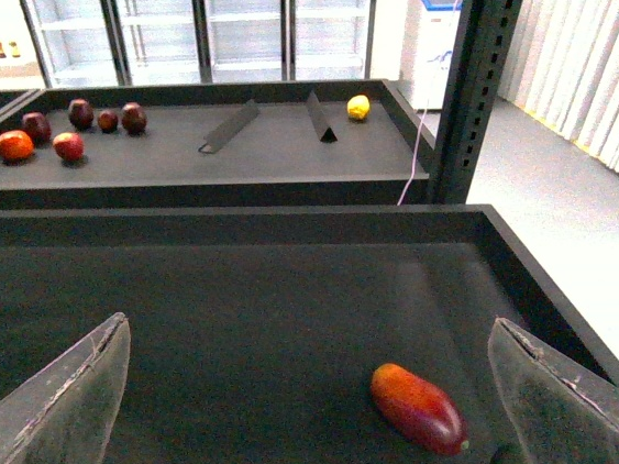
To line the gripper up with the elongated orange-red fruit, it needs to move 0.147 m to the right.
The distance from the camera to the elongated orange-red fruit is 0.473 m.
